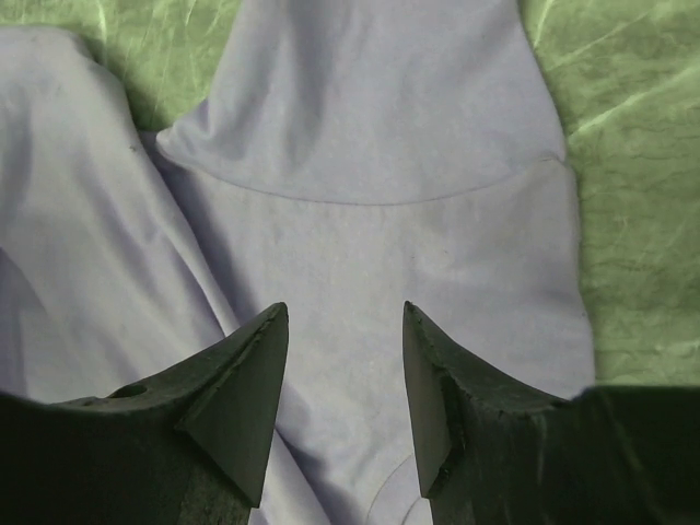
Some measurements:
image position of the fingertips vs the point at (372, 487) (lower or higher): higher
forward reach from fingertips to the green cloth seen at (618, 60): 9.8 cm
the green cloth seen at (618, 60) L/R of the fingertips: right
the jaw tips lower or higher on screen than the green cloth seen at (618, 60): lower
